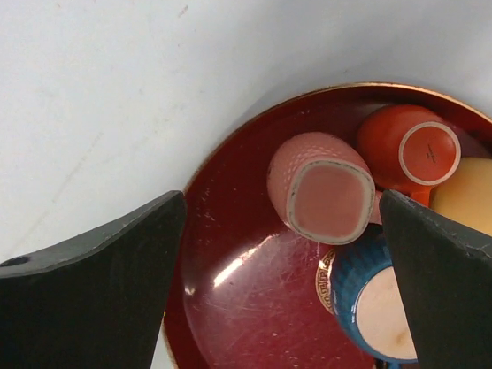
In a swap of the pink cup near (320, 187) and the orange cup near (411, 152), is the pink cup near (320, 187)'s trip across the image toward the right or left?
=> Right.
If the arm must grab whichever item is horizontally nearer the left edge of the image, which does it take, the pink cup near (320, 187) or the orange cup near (411, 152)?
=> The pink cup.
